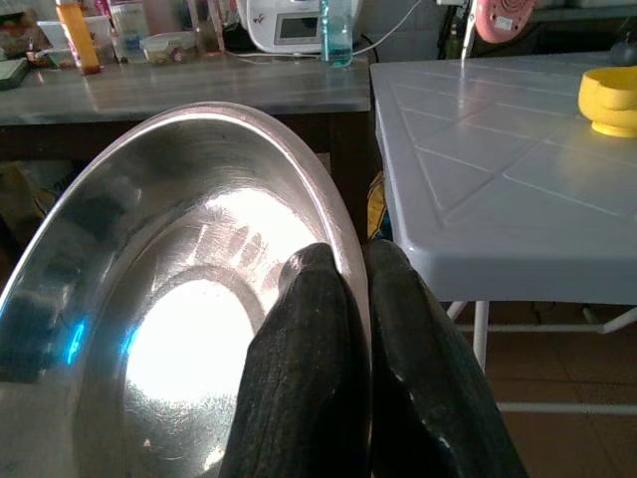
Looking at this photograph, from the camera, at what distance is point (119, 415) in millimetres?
155

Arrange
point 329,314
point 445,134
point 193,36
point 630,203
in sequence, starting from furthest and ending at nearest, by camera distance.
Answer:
1. point 193,36
2. point 445,134
3. point 630,203
4. point 329,314

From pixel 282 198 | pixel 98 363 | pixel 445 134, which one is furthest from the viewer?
pixel 445 134

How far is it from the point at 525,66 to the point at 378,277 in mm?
843

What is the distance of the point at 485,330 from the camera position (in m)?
0.771

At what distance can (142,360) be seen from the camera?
0.518ft

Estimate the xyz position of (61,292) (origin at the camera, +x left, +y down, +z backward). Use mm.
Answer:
(106, 25, -166)

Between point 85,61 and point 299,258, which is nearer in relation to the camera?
point 299,258

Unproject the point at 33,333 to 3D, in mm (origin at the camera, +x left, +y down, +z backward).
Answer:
(113, 40, -160)

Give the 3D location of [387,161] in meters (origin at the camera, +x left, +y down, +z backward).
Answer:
(-0.068, -0.069, -0.393)

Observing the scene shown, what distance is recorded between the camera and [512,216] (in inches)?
11.29

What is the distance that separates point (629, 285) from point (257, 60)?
36.15 inches

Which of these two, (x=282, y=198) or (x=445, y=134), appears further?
(x=445, y=134)

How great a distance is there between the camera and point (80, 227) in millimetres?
165

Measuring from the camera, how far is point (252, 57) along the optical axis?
1.019 meters

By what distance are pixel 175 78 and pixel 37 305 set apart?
80.5 centimetres

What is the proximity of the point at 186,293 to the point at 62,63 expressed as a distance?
1.250m

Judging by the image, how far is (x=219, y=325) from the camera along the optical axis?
0.461 ft

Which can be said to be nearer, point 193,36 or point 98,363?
point 98,363

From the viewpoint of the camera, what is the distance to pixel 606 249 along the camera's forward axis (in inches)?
9.71

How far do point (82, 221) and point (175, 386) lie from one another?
0.078 m

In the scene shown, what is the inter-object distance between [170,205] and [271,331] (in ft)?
0.381

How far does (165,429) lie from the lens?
13.9cm
